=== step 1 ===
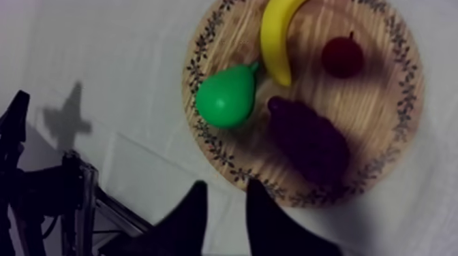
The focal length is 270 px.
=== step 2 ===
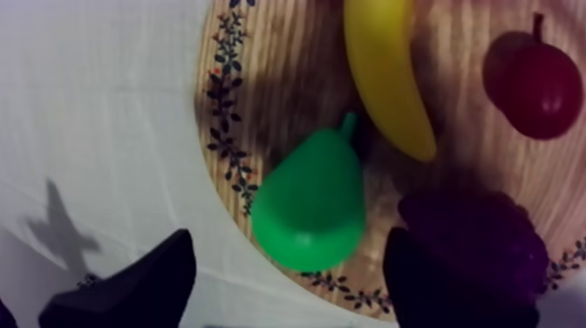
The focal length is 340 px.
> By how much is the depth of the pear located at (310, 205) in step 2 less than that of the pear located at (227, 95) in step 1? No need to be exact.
12 cm.
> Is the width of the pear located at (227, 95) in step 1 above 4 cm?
Yes.
